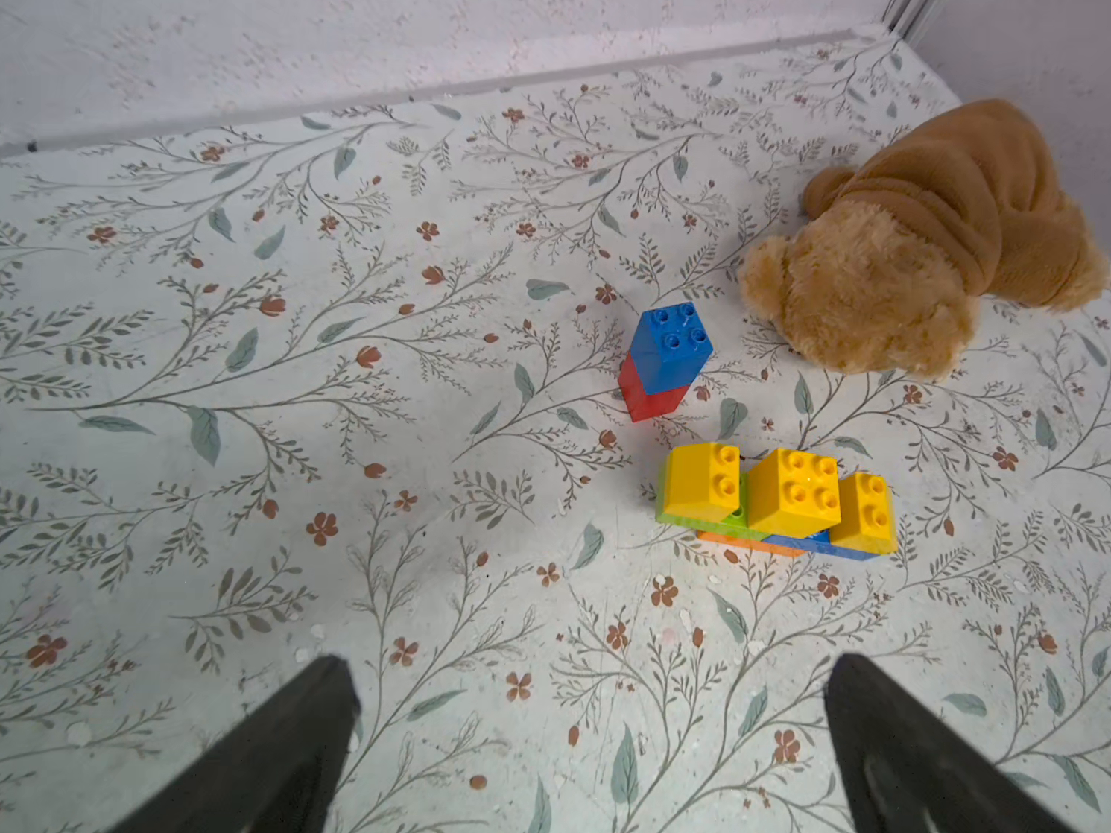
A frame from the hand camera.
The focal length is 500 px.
How broad is the brown plush toy in centimetres? Return JSON. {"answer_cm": 13.7}
distance the yellow brick at <793, 484> and the blue brick at <669, 341>
Give it in centimetres. Return JSON. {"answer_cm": 9.3}
What distance is the blue brick at <669, 341> from the camera at in centimetres? Return JSON. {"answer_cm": 27.2}
